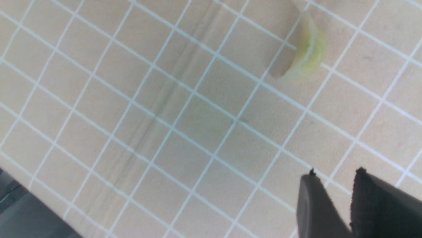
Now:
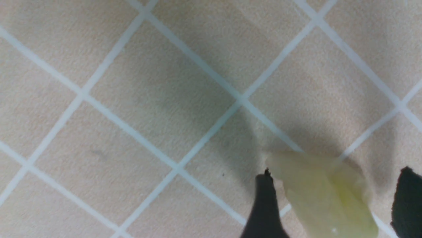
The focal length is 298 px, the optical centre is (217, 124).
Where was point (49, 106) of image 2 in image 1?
[343, 39]
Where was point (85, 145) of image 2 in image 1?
[361, 55]
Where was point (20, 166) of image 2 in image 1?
[328, 71]
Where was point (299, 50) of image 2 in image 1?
out of view
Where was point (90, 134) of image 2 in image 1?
[363, 49]
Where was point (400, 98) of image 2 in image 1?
out of view
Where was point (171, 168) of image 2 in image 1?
[407, 60]
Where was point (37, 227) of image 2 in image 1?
[336, 104]
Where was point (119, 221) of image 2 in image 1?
[381, 94]
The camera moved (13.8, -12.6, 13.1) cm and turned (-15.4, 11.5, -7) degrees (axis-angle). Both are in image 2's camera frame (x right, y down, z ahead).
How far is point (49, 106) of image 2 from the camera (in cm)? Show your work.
Match in image 1: (343, 39)
Lens distortion: small
With the camera's turn undone = (343, 39) rotated by (15.4, -11.5, 7) degrees = (301, -34)
Disparity in x = 301 − 49 = 252 px
Pixels from centre = 301 − 217 = 84 px
Depth = (focal length × move right − pixels from centre × move ahead) / disparity = (298 × 13.8 − 84 × 13.1) / 252 = (4112.4 − 1100.4) / 252 = 3012 / 252 = 12.0 cm
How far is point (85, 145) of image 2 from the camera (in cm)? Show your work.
Match in image 1: (361, 55)
Lens distortion: small
With the camera's turn undone = (361, 55) rotated by (15.4, -11.5, 7) degrees = (315, -12)
Disparity in x = 315 − 85 = 230 px
Pixels from centre = 315 − 217 = 98 px
Depth = (focal length × move right − pixels from centre × move ahead) / disparity = (298 × 13.8 − 98 × 13.1) / 230 = (4112.4 − 1283.8) / 230 = 2828.6 / 230 = 12.3 cm
